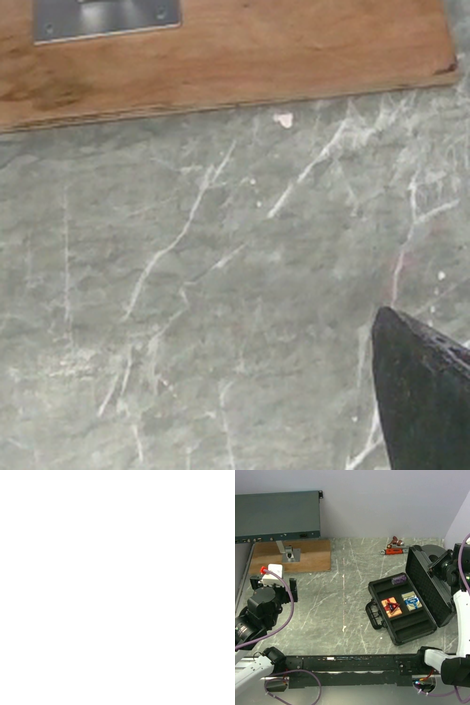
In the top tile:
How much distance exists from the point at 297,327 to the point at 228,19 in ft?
0.705

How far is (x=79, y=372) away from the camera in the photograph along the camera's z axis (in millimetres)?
446

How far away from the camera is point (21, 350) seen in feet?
1.484

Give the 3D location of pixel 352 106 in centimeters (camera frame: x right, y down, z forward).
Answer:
(7.2, -8.1, 51.6)

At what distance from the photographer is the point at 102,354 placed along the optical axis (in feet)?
1.475

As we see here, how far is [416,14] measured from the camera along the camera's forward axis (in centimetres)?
53.1

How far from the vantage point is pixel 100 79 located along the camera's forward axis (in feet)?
1.708

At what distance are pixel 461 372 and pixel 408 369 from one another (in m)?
0.020

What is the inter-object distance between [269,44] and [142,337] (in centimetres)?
20.8

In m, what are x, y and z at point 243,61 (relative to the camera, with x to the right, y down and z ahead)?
(0.004, -0.112, 0.522)

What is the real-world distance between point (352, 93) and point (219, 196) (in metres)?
0.108

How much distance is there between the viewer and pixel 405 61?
0.516 meters

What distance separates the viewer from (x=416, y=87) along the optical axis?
0.516 m

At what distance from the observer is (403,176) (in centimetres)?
49.2

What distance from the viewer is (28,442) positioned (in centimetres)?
42.9

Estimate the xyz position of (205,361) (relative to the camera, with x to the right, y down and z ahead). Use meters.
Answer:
(-0.017, 0.069, 0.446)

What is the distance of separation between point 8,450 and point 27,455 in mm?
11
